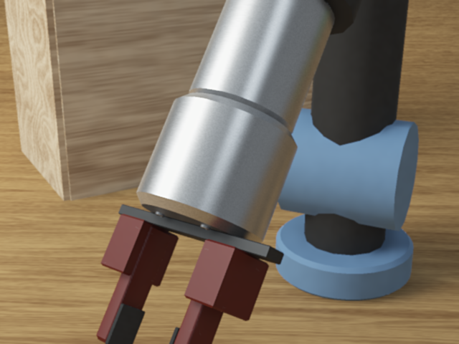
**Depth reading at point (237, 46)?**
36.6 cm.

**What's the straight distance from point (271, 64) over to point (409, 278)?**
40.6 cm.

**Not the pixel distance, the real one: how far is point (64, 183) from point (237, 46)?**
56.1 cm.

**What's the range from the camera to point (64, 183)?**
88.3 cm.

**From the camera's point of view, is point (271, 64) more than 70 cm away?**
No.

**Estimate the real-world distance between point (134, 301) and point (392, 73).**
35.8 cm.

